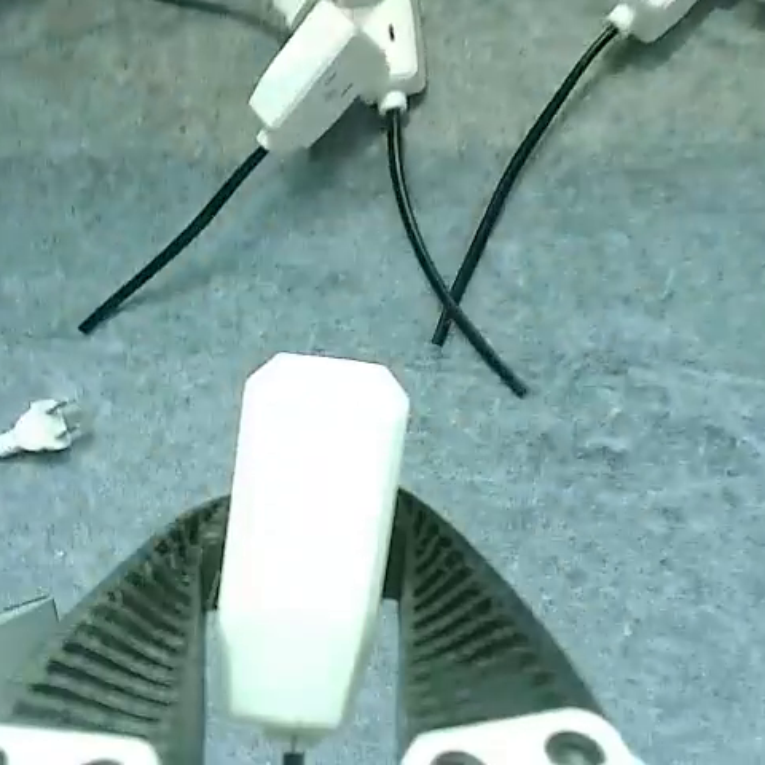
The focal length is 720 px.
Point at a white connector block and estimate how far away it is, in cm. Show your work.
Position in the image: (322, 421)
Edges: (226, 537), (386, 560)
Size in pixels = sqrt((386 - 226)^2 + (560 - 537)^2) = 162 px
Actual size ≈ 2.5 cm
Distance = focal length * actual size / size in pixels = 720 * 2.5 / 162 = 11.1 cm
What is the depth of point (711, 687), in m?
0.25
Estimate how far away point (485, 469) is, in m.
0.28
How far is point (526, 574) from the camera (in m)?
0.27
